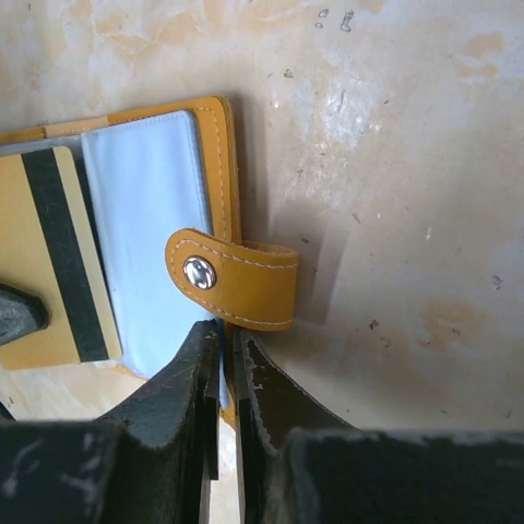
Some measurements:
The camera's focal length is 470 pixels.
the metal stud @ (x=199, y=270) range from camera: 5 inches
